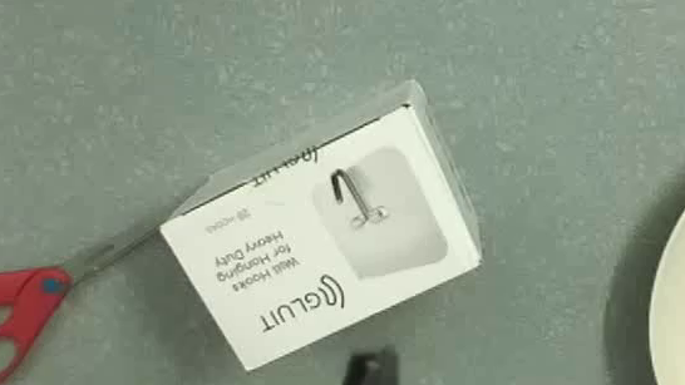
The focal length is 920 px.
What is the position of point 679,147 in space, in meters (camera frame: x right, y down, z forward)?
(0.192, -0.026, 0.509)

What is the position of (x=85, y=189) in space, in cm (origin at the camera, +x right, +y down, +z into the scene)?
(-14.4, 0.0, 55.0)

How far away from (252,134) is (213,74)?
0.038 meters

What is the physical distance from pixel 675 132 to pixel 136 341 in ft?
1.121

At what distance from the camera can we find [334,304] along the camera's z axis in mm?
454

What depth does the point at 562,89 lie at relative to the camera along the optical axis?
1.663ft

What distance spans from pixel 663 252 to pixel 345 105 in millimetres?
194

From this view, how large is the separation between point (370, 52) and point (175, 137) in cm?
12.0

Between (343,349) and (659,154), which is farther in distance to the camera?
(343,349)

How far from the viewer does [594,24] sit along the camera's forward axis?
0.497m

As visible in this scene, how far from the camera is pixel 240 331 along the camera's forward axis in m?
0.460

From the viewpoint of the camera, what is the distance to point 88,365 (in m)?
0.576

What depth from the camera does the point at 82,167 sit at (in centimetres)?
54.7

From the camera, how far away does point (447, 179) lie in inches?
17.59

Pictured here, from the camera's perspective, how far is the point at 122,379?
57.6cm

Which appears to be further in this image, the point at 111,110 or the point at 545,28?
the point at 111,110

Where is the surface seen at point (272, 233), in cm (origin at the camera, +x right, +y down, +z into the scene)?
(-3.2, 2.0, 44.8)

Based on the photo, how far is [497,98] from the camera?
1.680ft

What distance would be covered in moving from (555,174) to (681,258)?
0.087 meters

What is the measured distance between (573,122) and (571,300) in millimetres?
107

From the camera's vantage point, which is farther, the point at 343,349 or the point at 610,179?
the point at 343,349
